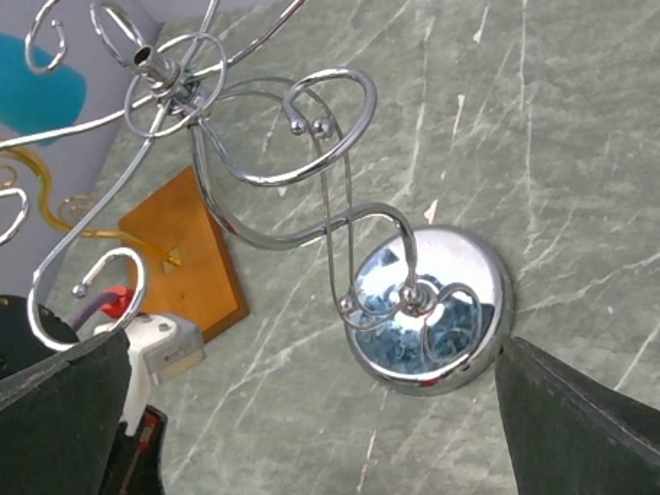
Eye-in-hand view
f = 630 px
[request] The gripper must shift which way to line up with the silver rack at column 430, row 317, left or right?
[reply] right
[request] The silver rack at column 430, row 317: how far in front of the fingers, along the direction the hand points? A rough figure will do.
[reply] 0.22 m
